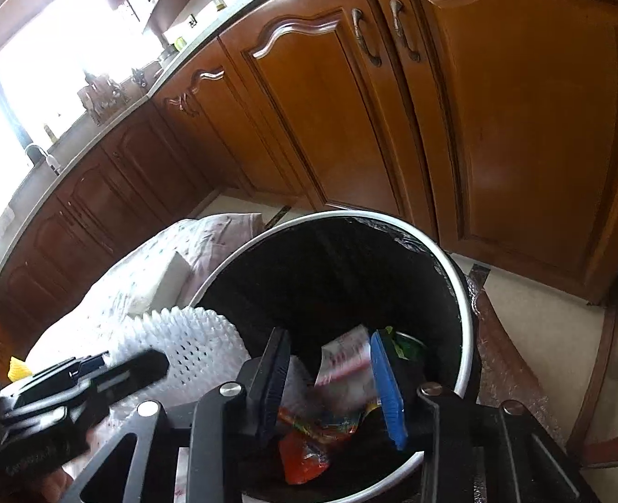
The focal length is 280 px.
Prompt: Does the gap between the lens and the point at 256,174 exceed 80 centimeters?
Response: yep

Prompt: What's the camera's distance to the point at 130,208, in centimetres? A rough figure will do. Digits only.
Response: 127

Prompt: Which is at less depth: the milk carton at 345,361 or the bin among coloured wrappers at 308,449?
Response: bin among coloured wrappers

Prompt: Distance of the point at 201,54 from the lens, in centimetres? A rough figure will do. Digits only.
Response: 64

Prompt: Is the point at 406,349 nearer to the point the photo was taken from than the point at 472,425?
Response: nope

